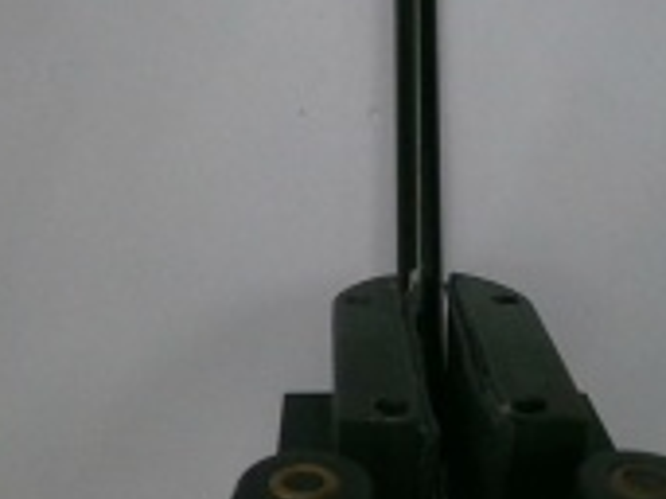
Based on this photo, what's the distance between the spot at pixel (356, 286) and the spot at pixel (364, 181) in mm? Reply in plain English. It comes to 17 mm.
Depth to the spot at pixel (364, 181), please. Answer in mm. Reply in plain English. The camera is 115 mm from the spot at pixel (364, 181).
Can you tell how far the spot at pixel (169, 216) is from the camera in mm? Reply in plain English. Its depth is about 115 mm.
